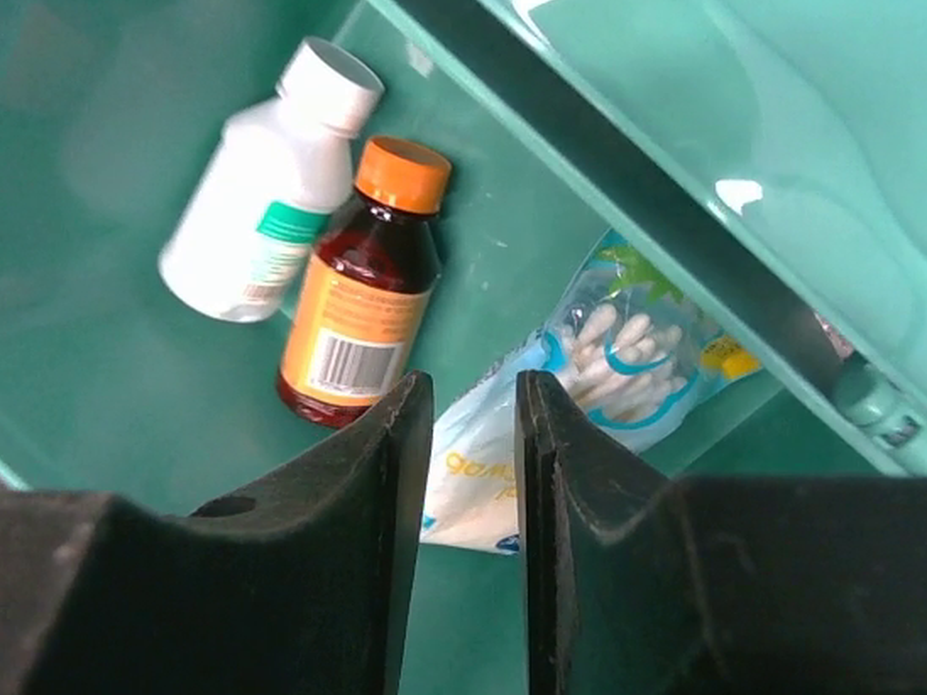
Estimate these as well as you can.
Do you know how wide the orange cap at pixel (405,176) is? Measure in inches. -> 1.1 in wide.
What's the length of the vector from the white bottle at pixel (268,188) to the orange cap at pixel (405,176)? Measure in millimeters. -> Best guess: 46 mm.
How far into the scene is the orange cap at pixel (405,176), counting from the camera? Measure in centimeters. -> It's about 20.8 cm away.
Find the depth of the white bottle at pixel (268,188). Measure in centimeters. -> Its depth is about 21.5 cm.
